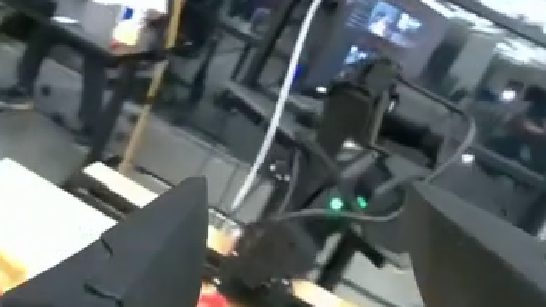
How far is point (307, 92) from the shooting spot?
141.3cm

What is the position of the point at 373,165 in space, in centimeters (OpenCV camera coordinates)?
(10.0, 1.1, 51.0)

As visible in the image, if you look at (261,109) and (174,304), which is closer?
(174,304)

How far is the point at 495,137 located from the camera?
329.0cm

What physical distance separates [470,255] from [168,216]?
49 mm

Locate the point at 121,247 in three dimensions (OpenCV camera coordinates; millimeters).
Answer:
(-22, 13, 72)

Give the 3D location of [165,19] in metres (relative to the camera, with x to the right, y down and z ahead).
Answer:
(-0.562, -0.699, 2.545)

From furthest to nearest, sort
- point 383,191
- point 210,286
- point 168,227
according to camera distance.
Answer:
point 210,286 > point 383,191 > point 168,227

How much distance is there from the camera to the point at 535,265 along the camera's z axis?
71 mm

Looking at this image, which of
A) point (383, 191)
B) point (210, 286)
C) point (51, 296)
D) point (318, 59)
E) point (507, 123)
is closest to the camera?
point (51, 296)

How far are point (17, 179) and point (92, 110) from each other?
2370mm

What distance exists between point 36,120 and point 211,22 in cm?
126.7

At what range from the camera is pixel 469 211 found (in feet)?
0.29

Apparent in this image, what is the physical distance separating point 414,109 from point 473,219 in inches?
18.24

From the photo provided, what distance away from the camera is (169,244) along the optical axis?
7.6cm

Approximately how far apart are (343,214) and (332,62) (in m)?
0.91

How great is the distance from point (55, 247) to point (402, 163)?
373 millimetres

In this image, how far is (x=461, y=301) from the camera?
8.4cm

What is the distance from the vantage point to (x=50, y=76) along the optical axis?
3.28 metres

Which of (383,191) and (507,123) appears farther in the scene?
(507,123)

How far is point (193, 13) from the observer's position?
3.26 metres

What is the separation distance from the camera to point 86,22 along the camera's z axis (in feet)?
7.16
